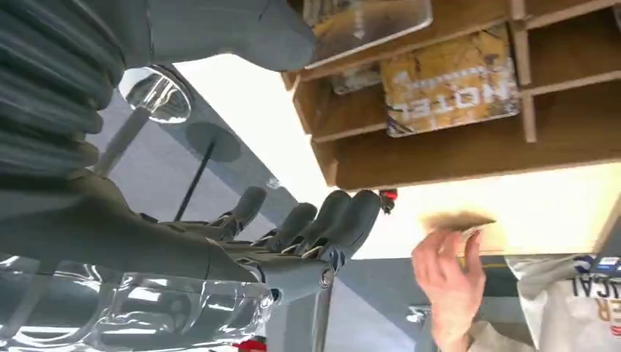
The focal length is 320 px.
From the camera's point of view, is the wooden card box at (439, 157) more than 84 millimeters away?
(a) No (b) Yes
b
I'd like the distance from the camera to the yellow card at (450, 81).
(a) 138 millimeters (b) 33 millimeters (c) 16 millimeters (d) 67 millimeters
a
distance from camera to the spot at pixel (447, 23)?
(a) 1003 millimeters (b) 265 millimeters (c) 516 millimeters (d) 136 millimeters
d
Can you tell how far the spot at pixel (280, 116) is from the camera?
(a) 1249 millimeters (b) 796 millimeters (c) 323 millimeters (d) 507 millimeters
c
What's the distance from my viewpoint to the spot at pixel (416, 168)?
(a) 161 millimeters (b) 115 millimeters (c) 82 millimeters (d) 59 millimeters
a
